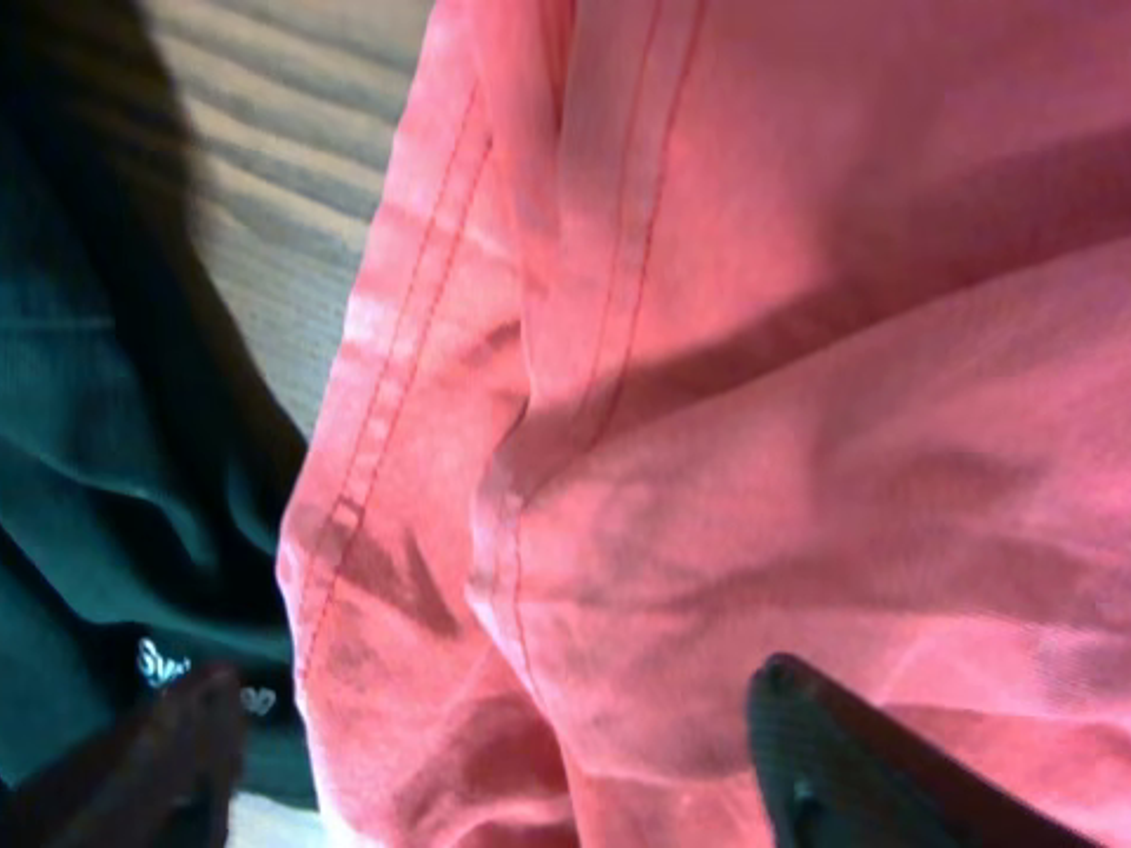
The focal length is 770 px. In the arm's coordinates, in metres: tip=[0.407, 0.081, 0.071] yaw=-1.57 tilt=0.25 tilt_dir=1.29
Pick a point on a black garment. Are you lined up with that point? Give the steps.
Black garment: at (12, 495)
Going straight down, the gripper lands at: (549, 535)
Gap right in the image ≈ -0.119 m
Gap up in the image ≈ -0.010 m (measured in the arm's xy plane; from this camera angle, the point appears above the landing spot)
Image right, in the arm's axes = (cos(yaw), sin(yaw)) = (cos(-1.57), sin(-1.57)) = (0.001, -1.000)
Image up, in the arm's axes = (-sin(yaw), cos(yaw)) = (1.000, 0.001)
Move = gap right · image right + gap up · image up = -0.119 · (0.001, -1.000) + (-0.010) · (1.000, 0.001) = (-0.010, 0.119) m
Target = tip + move = (0.407, 0.081) + (-0.010, 0.119) = (0.397, 0.200) m
Distance to move = √((-0.010)² + 0.119²) = 0.119 m
Lined up (within 0.02 m)? 0.119 ≥ 0.02, so no
